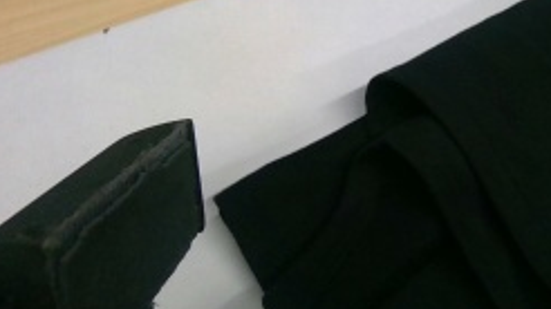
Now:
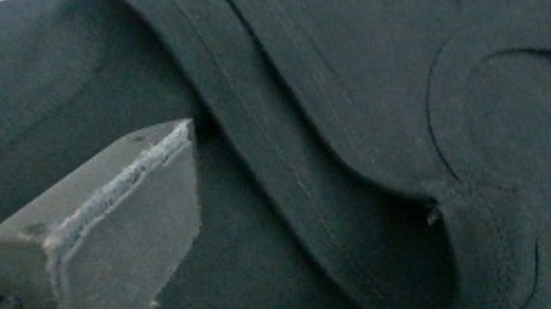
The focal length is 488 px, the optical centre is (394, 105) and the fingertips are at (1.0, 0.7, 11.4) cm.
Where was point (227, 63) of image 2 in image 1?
[463, 201]
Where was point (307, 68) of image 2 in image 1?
[513, 201]
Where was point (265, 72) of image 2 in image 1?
[486, 206]
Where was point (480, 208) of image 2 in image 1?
out of view
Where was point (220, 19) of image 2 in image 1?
[458, 167]
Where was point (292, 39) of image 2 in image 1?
[502, 179]
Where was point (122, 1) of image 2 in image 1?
[398, 157]
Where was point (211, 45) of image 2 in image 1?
[453, 188]
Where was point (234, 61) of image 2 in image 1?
[467, 199]
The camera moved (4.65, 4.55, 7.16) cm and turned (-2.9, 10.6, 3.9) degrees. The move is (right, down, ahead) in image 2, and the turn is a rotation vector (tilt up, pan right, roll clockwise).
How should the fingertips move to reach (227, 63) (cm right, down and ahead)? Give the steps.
Same point in image 1: (463, 201)
Lens distortion: small
Without the rotation = (463, 201) rotated by (2.9, -10.6, -3.9) degrees = (378, 173)
Parallax in x = 378 - 227 = 151 px
Pixels from centre = 378 - 394 = -16 px
Depth = (focal length * move right - pixels from centre * move ahead) / parallax = (488 * 4.65 - (-16) * 7.16) / 151 = (2269.2 - (-114.56)) / 151 = 2383.76 / 151 = 15.8 cm
Right of the camera = (x - centre x) * depth / focal length = (227 - 394) * 15.8 / 488 = -5.4 cm
Down from the camera = (y - centre y) * depth / focal length = (63 - 105) * 15.8 / 488 = -1.4 cm
Offset = (right, down, depth) - fingertips = (-5.4, -1.4, 15.8) - (1.0, 0.7, 11.4) = (-6.4, -2.1, 4.4) cm
Is that point where the fingertips would close? no
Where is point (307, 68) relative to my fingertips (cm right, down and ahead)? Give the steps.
Same point in image 1: (513, 201)
Lens distortion: small
Without the rotation = (513, 201) rotated by (2.9, -10.6, -3.9) degrees = (425, 168)
Parallax in x = 425 - 307 = 118 px
Pixels from centre = 425 - 394 = 31 px
Depth = (focal length * move right - pixels from centre * move ahead) / parallax = (488 * 4.65 - 31 * 7.16) / 118 = (2269.2 - 221.96) / 118 = 2047.24 / 118 = 17.3 cm
Right of the camera = (x - centre x) * depth / focal length = (307 - 394) * 17.3 / 488 = -3.1 cm
Down from the camera = (y - centre y) * depth / focal length = (68 - 105) * 17.3 / 488 = -1.3 cm
Offset = (right, down, depth) - fingertips = (-3.1, -1.3, 17.3) - (1.0, 0.7, 11.4) = (-4.1, -2.0, 5.9) cm
Is that point where the fingertips would close? no
